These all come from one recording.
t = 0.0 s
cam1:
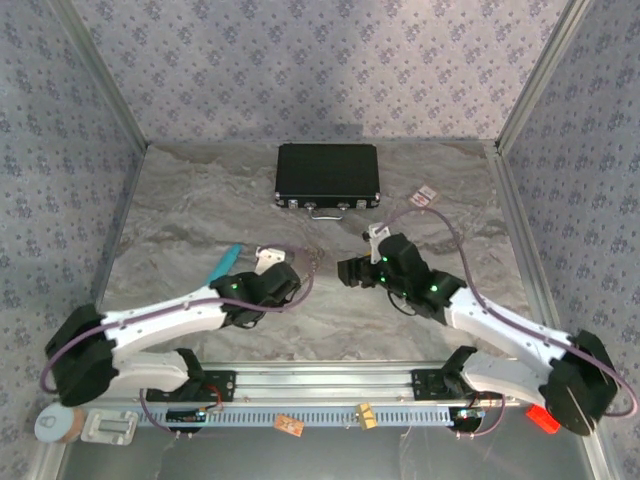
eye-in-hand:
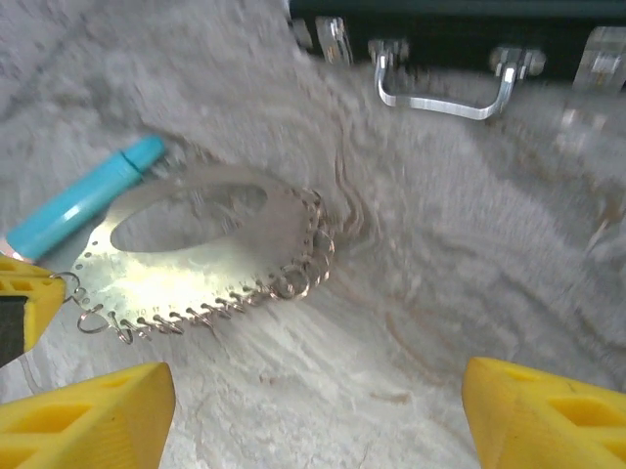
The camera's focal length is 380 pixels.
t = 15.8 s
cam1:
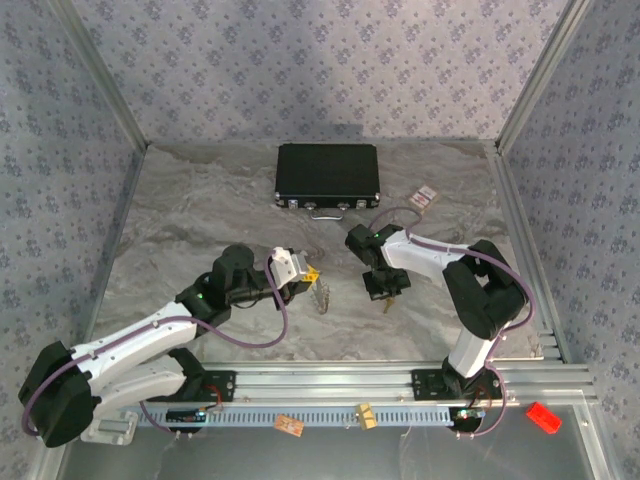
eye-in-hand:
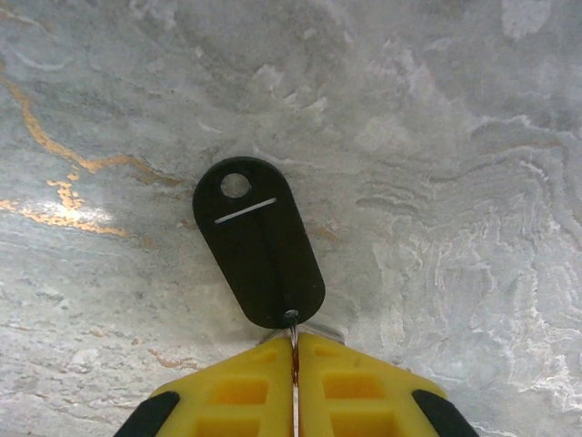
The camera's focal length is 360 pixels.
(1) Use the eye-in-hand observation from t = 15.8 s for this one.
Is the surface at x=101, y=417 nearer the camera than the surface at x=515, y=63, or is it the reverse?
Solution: The surface at x=515, y=63
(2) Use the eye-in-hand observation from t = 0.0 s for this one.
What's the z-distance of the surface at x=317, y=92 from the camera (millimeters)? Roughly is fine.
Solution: 350 mm
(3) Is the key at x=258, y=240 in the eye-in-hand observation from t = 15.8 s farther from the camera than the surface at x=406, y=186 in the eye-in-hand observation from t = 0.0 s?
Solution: No
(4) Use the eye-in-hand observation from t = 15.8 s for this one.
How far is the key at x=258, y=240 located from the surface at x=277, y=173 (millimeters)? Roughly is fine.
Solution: 16 mm
